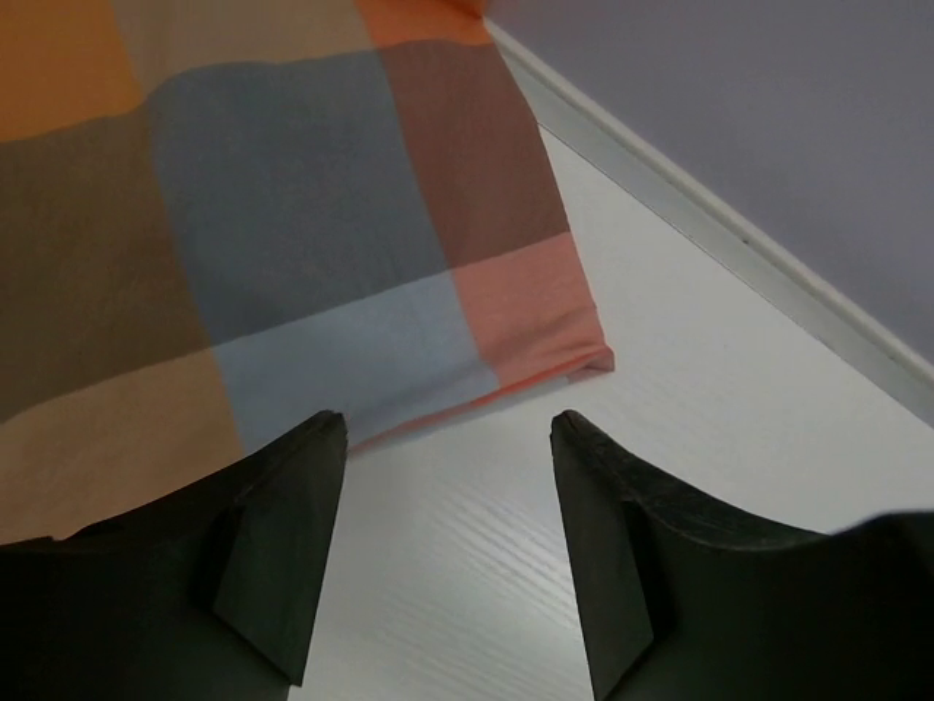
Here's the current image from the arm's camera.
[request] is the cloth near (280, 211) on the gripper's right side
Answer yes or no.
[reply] no
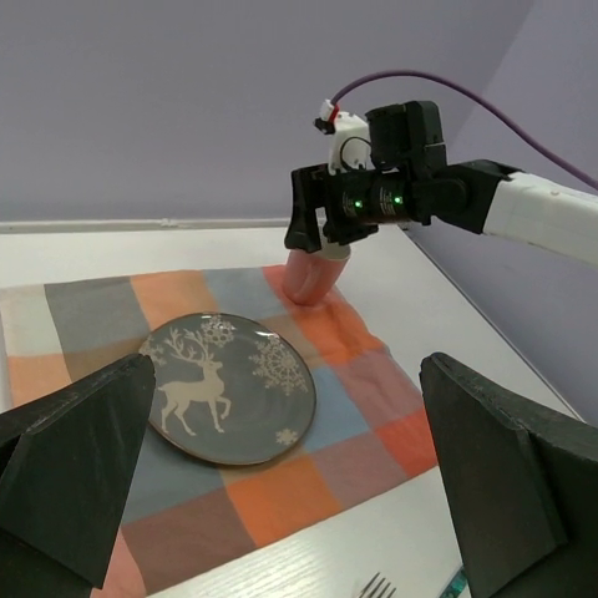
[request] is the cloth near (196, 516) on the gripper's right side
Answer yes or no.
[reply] no
